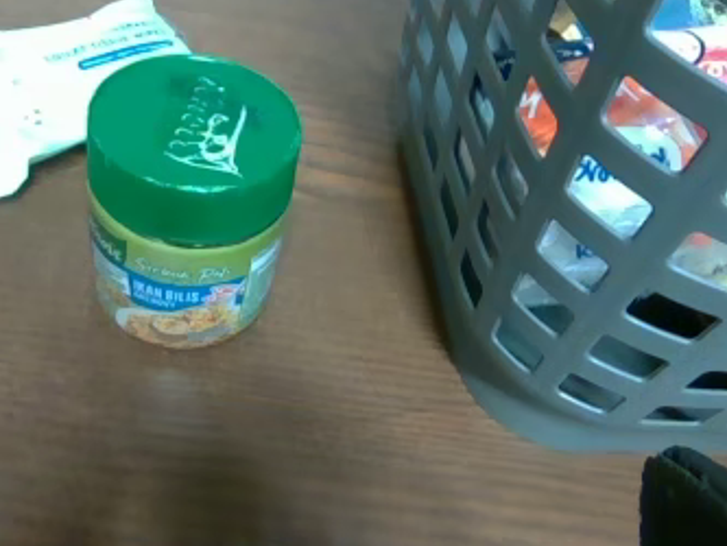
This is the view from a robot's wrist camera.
If the box drawn around the green-lidded jar is expanded until it covers the white wipes pack too, which vertical edge of the box stays where it was, the left or right one? Answer in JSON.
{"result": "right"}
Of two statements, 'the white wipes pack is left of the centre' and 'the white wipes pack is right of the centre', which is false, the second or the first? Answer in JSON.
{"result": "the second"}
If the gripper is at the image centre, which way, left or right, must it move in the image to get away from the green-lidded jar? Answer in JSON.
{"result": "right"}
